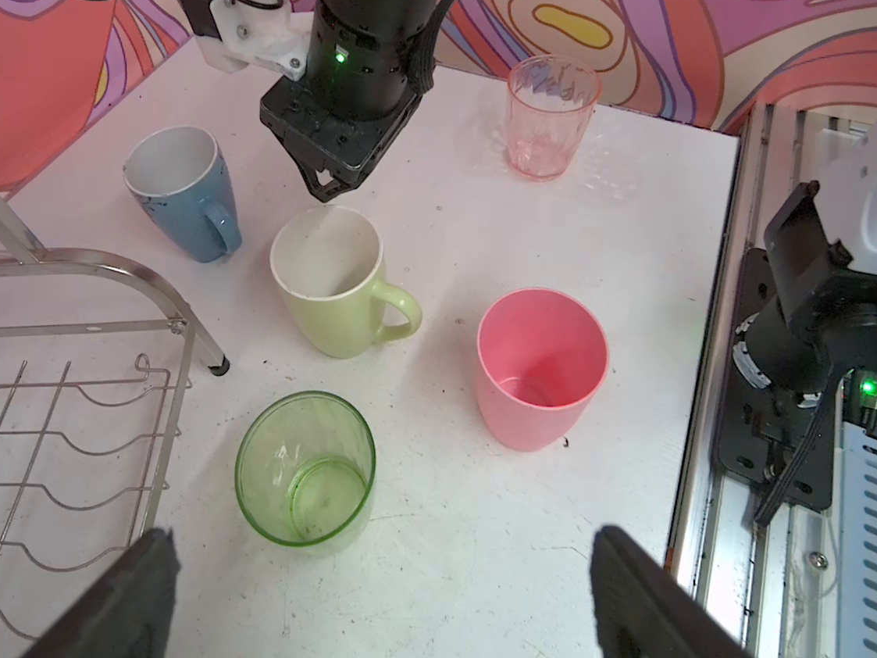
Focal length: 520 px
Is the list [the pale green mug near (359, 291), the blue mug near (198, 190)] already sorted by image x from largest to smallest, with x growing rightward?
Yes.

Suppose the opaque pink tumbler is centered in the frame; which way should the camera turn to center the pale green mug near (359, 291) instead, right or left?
Left.

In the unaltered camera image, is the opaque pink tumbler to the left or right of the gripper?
Right.

